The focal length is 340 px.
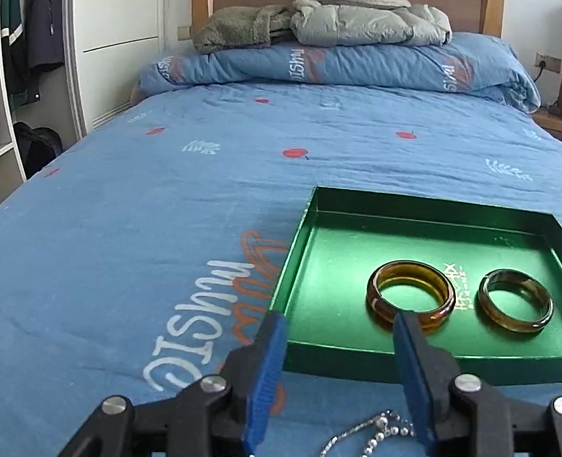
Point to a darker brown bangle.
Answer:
[515, 308]

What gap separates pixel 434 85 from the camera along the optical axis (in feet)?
3.450

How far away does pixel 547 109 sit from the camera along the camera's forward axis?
1.276 m

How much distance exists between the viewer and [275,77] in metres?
1.152

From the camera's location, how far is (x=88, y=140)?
81.1 centimetres

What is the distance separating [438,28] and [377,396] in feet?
4.296

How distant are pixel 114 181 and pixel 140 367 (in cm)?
39.8

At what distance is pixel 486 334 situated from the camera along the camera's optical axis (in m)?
0.236

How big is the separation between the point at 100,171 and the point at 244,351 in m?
0.616

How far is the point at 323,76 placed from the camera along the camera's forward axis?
1.103 metres

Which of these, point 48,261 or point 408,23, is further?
point 408,23

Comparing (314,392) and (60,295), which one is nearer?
(314,392)

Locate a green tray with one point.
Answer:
[540, 363]

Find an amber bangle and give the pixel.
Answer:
(411, 299)

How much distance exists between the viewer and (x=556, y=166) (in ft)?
1.764

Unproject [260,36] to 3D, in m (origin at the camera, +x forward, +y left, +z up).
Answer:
(1.105, 0.100, 0.693)

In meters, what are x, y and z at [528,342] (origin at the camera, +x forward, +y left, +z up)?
(0.220, -0.204, -0.098)

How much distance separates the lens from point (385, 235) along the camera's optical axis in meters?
0.359

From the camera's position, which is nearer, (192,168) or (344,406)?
(344,406)

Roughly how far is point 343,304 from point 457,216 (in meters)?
0.187
